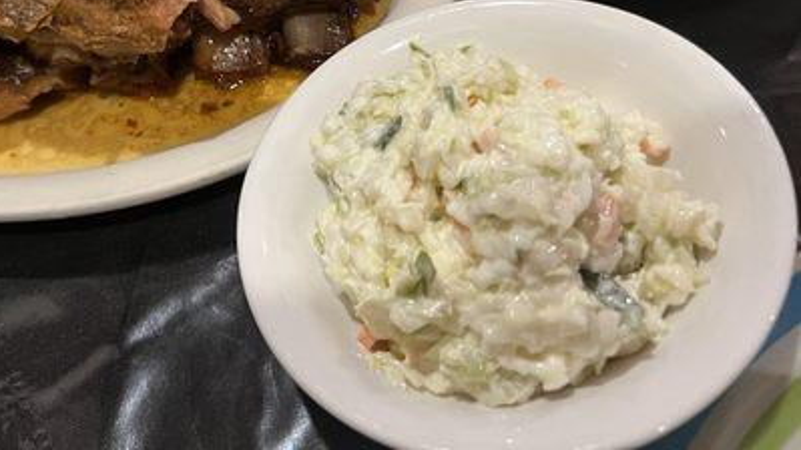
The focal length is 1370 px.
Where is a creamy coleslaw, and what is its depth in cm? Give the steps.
Location: (500, 226)
Edge pixels: (316, 165), (693, 290)
Size in pixels = sqrt((693 - 316)^2 + (290 - 165)^2) = 397 px
Actual size ≈ 11.0 cm
Distance from the camera = focal length * actual size / size in pixels = 1370 * 11.0 / 397 = 38.0 cm
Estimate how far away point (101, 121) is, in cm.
51.8
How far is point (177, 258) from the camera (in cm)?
47.9
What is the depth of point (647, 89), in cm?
41.1
